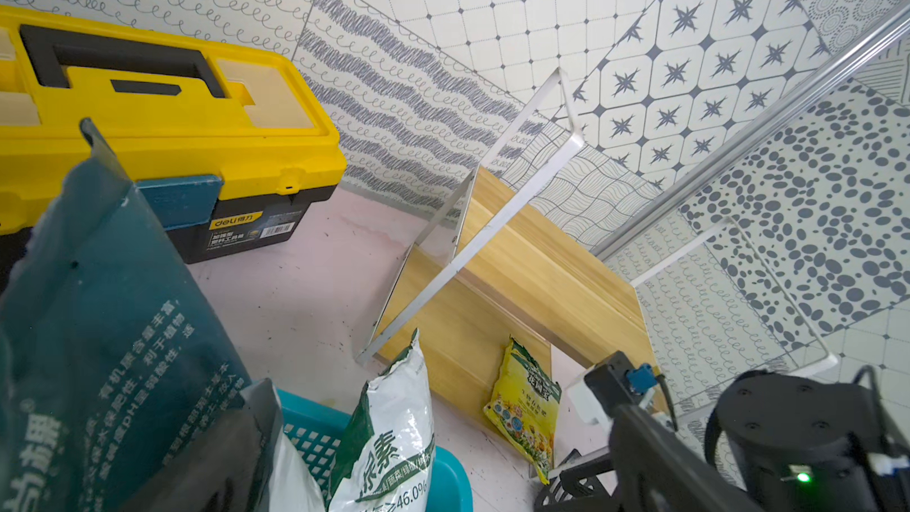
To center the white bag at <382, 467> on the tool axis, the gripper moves 4 centimeters left and 18 centimeters down.
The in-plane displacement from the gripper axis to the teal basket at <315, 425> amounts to 10 centimeters left and 19 centimeters down.
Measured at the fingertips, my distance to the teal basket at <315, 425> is 25 centimeters.
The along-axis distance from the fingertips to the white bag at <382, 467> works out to 10 centimeters.
